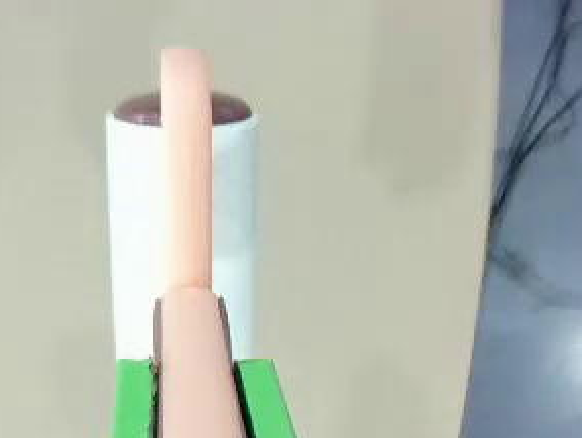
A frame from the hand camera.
Quick one: the spot at pixel (412,314) nearer the lens than the spot at pixel (192,267)? Reply YES or NO. Answer: NO.
Quick one: depth of the spot at pixel (428,320)? Answer in inches. Answer: 16.0 inches.
Find the distance between the spot at pixel (387,274) and the camera. Answer in inches. Answer: 16.0 inches.
Estimate the real-world distance between the spot at pixel (387,274) and the spot at pixel (428,320). Answer in inches. Answer: 1.4 inches.
Given the spot at pixel (163,278) and the spot at pixel (556,17), return the one closer to the camera. Answer: The spot at pixel (163,278).
Depth of the spot at pixel (546,304) from the viewer? Answer in inches. Answer: 49.6 inches.
